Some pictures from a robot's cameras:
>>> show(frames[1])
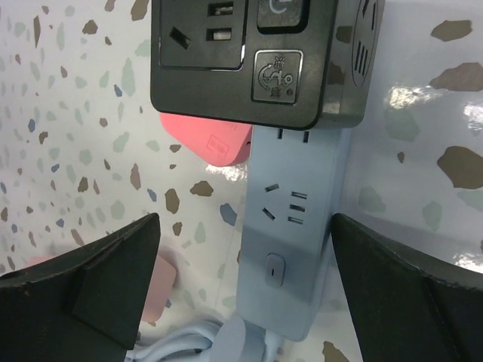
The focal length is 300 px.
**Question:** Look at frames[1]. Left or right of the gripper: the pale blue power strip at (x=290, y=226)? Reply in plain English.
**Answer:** Relative to my fingers, the pale blue power strip at (x=290, y=226) is on my right.

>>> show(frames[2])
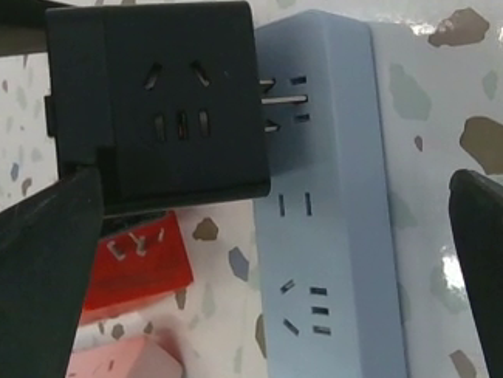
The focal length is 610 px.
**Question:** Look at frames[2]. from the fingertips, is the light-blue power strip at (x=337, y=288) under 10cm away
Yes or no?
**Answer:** yes

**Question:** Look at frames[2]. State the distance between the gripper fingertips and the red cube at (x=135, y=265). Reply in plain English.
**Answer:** Measured from the fingertips, the red cube at (x=135, y=265) is 15.1cm away.

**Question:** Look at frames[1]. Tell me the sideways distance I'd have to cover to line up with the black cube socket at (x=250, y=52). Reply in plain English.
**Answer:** Seen from the wrist camera, the black cube socket at (x=250, y=52) is offset from the fingertips by 0.2cm to the right.

